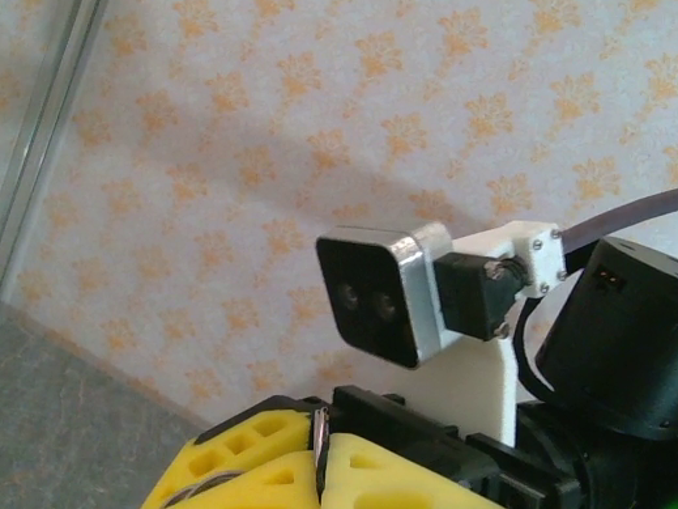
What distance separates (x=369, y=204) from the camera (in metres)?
0.64

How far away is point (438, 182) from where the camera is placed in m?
0.62

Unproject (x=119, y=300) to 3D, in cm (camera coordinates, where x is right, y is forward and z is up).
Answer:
(-30.9, 70.7, -6.5)

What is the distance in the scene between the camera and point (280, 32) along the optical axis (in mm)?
603

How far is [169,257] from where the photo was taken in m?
0.68

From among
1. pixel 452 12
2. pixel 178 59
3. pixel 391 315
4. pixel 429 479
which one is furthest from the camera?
pixel 178 59

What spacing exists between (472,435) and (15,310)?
0.77 meters

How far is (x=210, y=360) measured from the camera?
2.332 ft

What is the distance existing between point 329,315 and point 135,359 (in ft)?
0.97

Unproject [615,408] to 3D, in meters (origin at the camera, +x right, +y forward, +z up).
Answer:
(0.101, 0.189, -0.056)

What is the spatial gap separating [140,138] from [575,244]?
0.59 meters

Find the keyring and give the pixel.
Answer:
[319,433]

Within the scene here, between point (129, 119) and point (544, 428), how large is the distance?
61.4cm

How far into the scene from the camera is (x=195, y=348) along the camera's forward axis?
2.328 feet

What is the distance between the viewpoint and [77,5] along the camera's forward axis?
59.6cm

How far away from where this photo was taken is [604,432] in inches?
7.97

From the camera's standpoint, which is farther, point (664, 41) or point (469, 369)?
point (664, 41)
